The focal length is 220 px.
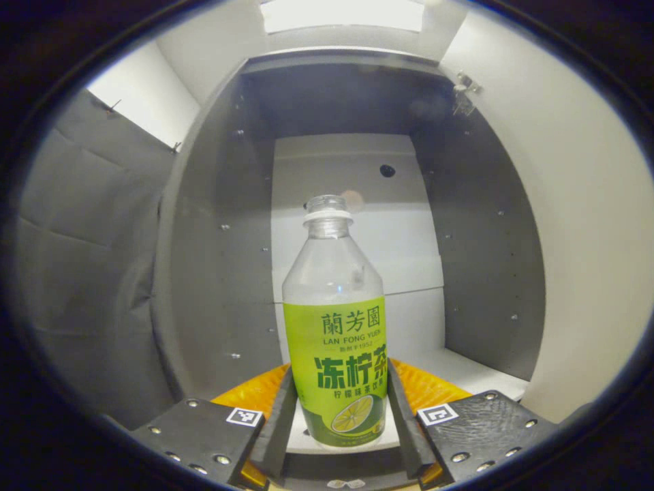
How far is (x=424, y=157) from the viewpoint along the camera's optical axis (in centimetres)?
22.8

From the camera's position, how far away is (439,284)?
0.685ft

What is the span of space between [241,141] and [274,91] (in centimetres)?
8.0

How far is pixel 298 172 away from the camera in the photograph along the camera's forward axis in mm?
247

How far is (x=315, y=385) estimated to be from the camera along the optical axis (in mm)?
84

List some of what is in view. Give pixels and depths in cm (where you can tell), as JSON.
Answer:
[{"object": "cabinet", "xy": [220, 259]}, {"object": "bottle", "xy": [334, 286], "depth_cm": 9.1}, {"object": "square coded marker", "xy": [244, 417]}]

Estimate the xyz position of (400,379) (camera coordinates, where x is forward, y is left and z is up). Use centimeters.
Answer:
(9.1, -3.9, -8.2)

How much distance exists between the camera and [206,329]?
94 mm

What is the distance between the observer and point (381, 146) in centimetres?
25.7

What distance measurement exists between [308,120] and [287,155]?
0.059 meters

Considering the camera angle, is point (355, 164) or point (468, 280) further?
point (355, 164)

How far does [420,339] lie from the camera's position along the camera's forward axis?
0.648ft

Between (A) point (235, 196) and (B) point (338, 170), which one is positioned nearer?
(A) point (235, 196)

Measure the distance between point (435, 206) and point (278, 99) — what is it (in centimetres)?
21.9

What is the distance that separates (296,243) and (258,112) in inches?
6.68

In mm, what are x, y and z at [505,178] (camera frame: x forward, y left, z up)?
(106, -123, 54)

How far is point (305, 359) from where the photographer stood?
0.289ft

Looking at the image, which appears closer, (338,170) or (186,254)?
(186,254)
